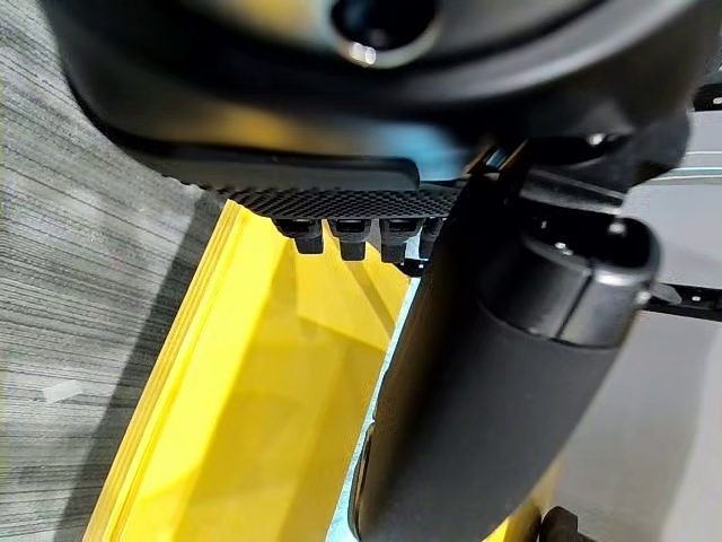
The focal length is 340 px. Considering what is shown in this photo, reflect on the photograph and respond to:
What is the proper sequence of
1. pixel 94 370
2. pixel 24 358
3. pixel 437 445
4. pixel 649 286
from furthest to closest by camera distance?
pixel 94 370, pixel 24 358, pixel 437 445, pixel 649 286

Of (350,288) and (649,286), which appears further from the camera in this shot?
(350,288)

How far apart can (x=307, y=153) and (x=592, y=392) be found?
0.064 m

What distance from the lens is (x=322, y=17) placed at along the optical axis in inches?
1.50

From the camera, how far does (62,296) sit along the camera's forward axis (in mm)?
452

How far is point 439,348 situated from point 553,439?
0.027 m

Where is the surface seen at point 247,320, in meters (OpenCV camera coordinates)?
(-0.180, 0.050, 0.470)

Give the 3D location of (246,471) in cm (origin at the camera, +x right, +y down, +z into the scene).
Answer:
(-19.6, 27.8, 50.8)

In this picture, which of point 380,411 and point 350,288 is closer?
point 380,411

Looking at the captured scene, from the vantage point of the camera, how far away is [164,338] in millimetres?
555

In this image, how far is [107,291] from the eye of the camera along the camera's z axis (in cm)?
48.9

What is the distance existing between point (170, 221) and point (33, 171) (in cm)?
16.4

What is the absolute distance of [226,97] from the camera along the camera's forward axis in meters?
0.046

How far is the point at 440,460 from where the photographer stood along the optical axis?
2.86 inches

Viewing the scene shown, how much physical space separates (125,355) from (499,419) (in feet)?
2.018

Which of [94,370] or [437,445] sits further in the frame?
[94,370]

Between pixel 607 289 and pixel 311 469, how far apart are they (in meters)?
0.675

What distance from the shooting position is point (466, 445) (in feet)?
0.225

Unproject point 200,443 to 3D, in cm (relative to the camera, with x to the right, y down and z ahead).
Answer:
(-23.2, 20.7, 44.5)

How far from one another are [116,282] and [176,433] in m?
0.239

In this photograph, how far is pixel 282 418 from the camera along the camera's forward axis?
54.6 cm

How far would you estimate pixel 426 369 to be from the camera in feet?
0.220

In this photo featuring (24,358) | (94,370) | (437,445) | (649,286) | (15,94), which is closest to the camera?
(649,286)
